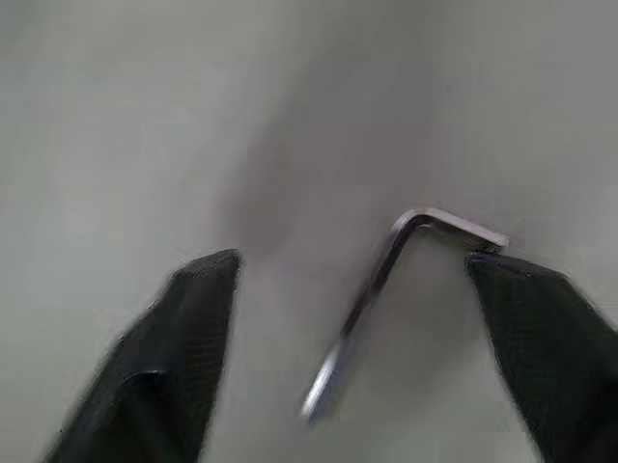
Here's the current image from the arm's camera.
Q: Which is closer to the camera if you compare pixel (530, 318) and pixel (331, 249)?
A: pixel (530, 318)
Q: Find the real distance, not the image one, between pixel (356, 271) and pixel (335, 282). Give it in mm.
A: around 7 millimetres
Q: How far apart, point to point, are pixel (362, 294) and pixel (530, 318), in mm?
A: around 42 millimetres
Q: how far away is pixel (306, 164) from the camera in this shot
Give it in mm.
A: around 114 millimetres
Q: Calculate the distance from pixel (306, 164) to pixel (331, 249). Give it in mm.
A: around 27 millimetres
